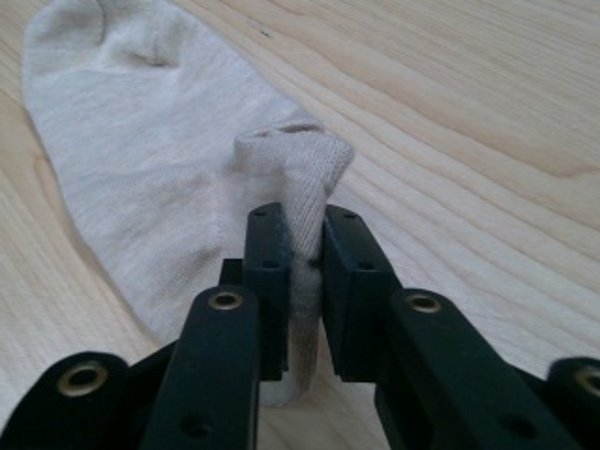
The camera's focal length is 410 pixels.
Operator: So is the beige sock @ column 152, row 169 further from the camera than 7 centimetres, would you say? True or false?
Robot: true
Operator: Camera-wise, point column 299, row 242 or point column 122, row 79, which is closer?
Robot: Closer: point column 299, row 242
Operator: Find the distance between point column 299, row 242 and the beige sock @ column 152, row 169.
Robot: Around 5.7 centimetres, point to point.
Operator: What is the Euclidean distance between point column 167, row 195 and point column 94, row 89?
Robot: ~7.4 centimetres
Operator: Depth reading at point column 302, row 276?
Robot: 9.4 centimetres, roughly.
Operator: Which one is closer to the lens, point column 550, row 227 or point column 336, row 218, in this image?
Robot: Point column 336, row 218 is closer to the camera.
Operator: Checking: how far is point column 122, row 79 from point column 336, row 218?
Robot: Roughly 11.3 centimetres in a straight line.
